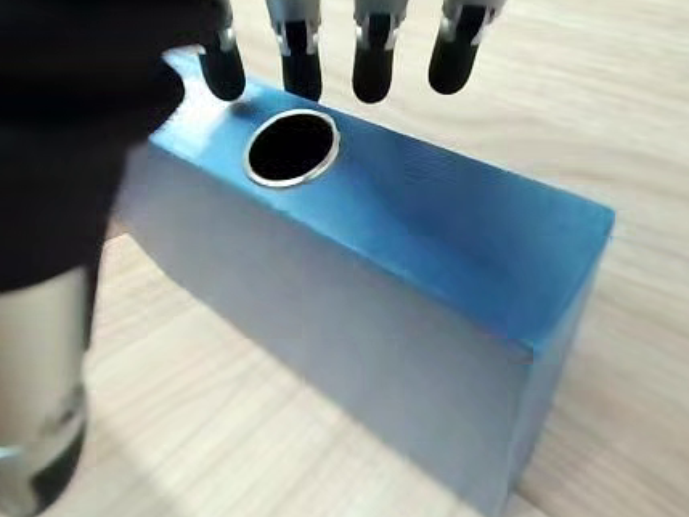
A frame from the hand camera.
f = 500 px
depth to the spot at (53, 453) = 9.6 centimeters
lens-to-spot at (63, 199) distance = 6.5 centimeters
camera proximity the spot at (209, 379) vs the spot at (578, 228) = the spot at (578, 228)
which farther the spot at (338, 333) vs the spot at (58, 302) = the spot at (338, 333)
sensor-to-spot at (220, 106) distance = 19.8 centimeters
Euclidean the spot at (209, 379)–the spot at (63, 199) = 32.0 centimeters
